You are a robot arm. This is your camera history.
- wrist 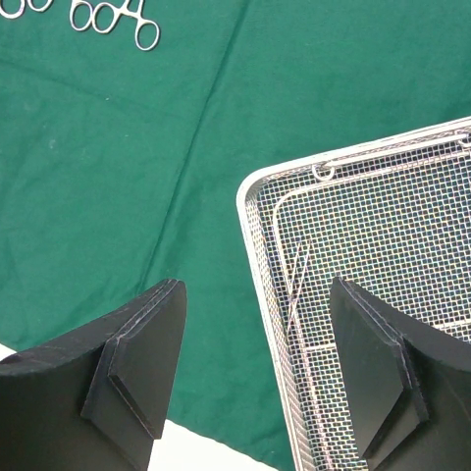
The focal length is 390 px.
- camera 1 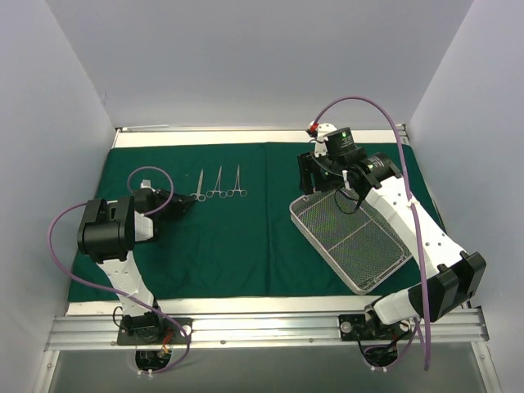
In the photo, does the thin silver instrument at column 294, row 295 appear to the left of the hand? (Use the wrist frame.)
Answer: No.
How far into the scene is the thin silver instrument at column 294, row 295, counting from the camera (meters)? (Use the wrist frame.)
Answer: 0.377
